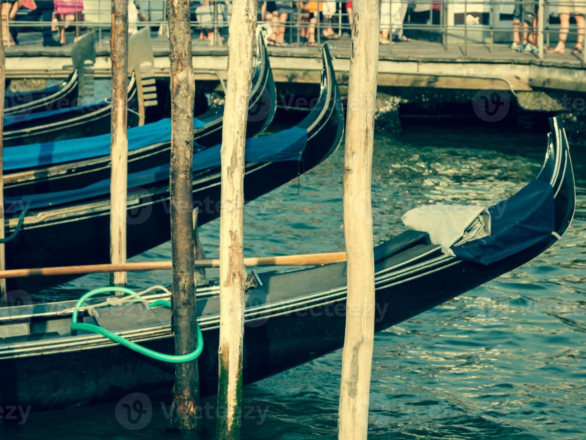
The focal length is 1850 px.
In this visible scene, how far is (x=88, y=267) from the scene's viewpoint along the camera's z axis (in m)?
12.5

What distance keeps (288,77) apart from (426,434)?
16.3m

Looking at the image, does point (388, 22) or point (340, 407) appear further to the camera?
point (388, 22)

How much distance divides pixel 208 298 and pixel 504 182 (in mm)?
11780

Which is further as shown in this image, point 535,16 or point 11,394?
point 535,16

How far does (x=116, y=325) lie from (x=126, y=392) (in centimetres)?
43

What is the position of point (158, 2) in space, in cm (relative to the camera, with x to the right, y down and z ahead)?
(-241, -388, 3299)

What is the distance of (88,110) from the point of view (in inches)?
799

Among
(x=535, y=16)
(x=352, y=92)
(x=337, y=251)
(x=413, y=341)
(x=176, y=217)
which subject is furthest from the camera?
(x=535, y=16)

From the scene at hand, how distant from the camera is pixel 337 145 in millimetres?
16940

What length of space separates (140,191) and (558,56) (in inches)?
464

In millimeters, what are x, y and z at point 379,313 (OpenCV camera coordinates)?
(570, 612, 12128)

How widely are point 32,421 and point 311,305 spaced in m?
1.90

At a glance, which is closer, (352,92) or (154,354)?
(352,92)

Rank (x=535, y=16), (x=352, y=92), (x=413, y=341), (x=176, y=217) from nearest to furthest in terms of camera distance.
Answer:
(x=352, y=92), (x=176, y=217), (x=413, y=341), (x=535, y=16)

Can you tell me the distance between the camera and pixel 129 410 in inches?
459

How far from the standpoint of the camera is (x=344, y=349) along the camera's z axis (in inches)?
355

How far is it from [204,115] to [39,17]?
519 inches

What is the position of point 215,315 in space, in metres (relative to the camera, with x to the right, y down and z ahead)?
(-0.48, 0.59, 11.46)

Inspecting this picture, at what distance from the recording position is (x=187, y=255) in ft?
34.4

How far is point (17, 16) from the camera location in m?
33.3

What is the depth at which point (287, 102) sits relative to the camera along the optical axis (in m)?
29.9

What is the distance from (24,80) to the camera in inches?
1105
